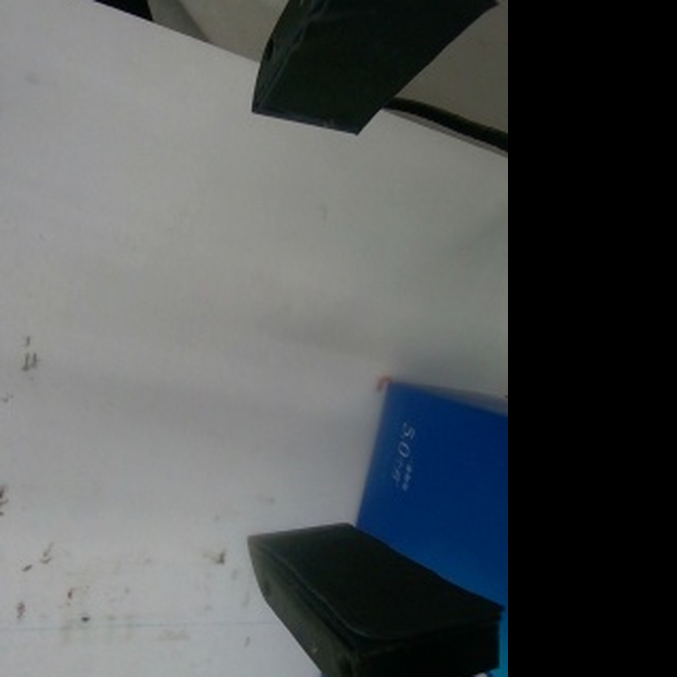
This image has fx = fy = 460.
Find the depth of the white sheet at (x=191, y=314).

Roughly 23.3 cm from the viewpoint.

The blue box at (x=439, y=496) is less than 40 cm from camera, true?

Yes.

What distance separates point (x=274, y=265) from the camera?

Estimated at 24.4 cm.

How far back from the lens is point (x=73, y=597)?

I'd estimate 22.5 cm.

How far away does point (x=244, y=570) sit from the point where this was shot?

25.1 cm from the camera.

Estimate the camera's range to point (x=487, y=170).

I'd estimate 27.9 cm.

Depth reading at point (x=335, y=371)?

The camera is 25.8 cm from point (x=335, y=371).

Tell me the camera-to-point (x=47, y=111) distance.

It's 21.0 cm away.

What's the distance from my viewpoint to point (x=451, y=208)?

Its depth is about 27.3 cm.

